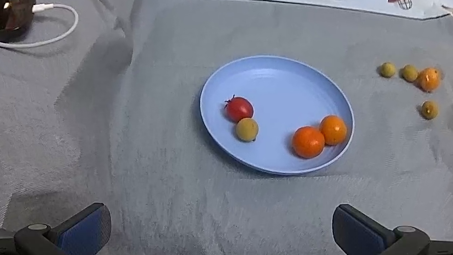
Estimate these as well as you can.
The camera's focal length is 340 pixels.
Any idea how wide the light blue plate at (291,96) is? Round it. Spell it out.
nineteen centimetres
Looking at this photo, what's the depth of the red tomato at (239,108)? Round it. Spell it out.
forty-one centimetres
